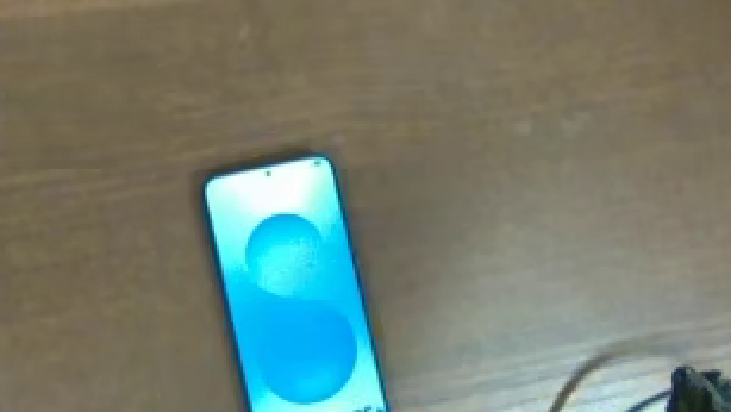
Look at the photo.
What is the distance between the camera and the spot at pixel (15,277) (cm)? 38.6
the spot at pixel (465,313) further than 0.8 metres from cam no
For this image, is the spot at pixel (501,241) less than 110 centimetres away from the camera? yes
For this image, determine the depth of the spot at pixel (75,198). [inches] 15.6
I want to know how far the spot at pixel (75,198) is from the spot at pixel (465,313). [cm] 23.1
